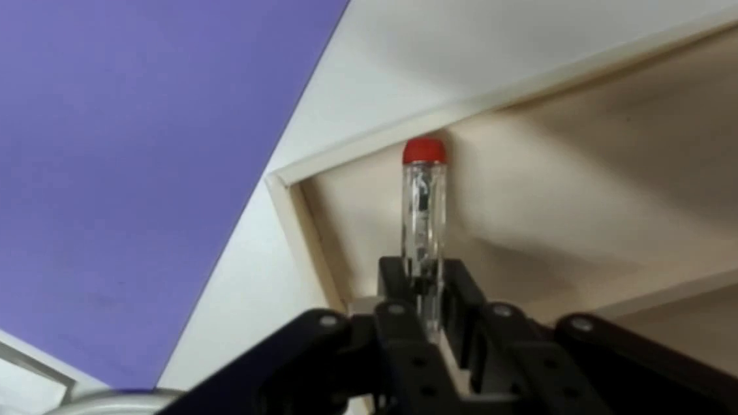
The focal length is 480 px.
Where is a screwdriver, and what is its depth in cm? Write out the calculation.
Location: (424, 202)
Opposite edges: (401, 238), (444, 239)
Apparent size = √((444 - 401)² + (239 - 238)²) = 43 px
Actual size ≈ 1.5 cm
Depth = focal length · actual size / apparent size = 480 · 1.5 / 43 = 16.7 cm
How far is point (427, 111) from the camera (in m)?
0.19
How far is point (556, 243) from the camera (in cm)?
19.6
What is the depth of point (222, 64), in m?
0.19
